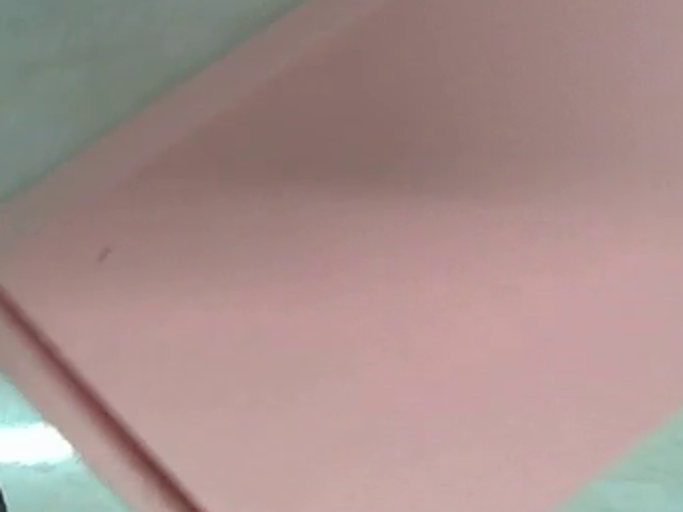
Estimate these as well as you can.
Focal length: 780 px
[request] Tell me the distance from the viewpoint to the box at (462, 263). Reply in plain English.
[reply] The estimated depth of the box at (462, 263) from the camera is 13.3 cm.
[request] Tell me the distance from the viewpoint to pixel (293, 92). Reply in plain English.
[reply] The estimated depth of pixel (293, 92) from the camera is 11.7 cm.
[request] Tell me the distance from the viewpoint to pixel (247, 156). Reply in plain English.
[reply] The estimated depth of pixel (247, 156) from the camera is 11.8 cm.
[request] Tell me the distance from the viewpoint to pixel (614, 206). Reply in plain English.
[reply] The estimated depth of pixel (614, 206) from the camera is 13.9 cm.
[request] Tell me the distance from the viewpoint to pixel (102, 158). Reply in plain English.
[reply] The estimated depth of pixel (102, 158) from the camera is 13.8 cm.
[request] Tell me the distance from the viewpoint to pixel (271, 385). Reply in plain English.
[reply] The estimated depth of pixel (271, 385) from the camera is 12.8 cm.
